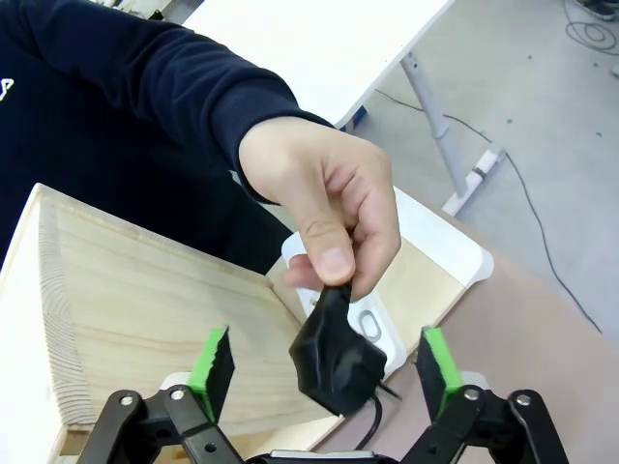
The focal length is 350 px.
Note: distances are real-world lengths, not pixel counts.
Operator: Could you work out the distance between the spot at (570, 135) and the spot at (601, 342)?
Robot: 1.284 metres
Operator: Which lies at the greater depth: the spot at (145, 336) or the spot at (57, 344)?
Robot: the spot at (145, 336)
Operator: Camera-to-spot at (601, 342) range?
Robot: 0.259 metres
